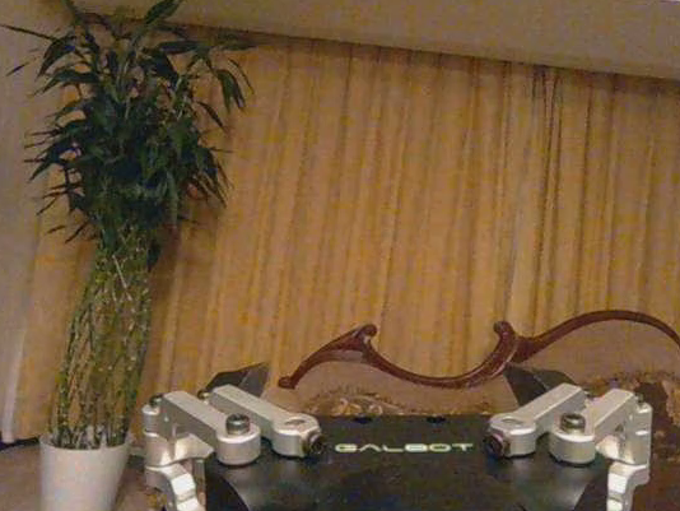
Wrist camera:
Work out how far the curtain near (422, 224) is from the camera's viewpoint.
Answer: Around 2.62 m.
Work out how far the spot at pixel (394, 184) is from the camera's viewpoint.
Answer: Around 2.64 m.
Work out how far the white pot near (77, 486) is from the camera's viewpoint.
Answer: Around 1.86 m.
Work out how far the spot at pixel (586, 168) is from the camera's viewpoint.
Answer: Around 2.60 m.
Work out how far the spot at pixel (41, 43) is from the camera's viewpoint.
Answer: Around 2.52 m.
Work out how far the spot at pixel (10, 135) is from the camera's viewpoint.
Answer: Around 2.46 m.
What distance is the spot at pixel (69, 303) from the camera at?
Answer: Around 2.65 m.
